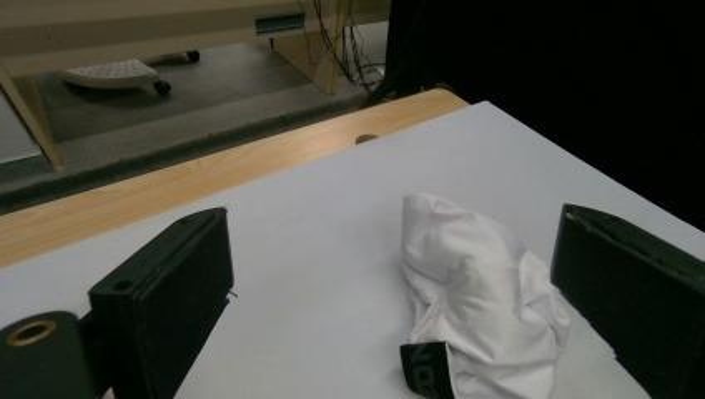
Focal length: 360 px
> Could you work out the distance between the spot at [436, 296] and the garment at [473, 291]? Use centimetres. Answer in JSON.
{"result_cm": 4.0}
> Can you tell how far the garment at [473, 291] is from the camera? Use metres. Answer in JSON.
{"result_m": 0.284}
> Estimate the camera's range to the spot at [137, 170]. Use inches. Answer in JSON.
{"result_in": 49.8}
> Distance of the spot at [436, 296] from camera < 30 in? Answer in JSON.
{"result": true}
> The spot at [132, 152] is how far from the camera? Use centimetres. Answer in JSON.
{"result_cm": 132.8}
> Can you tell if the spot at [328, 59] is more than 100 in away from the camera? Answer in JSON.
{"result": false}
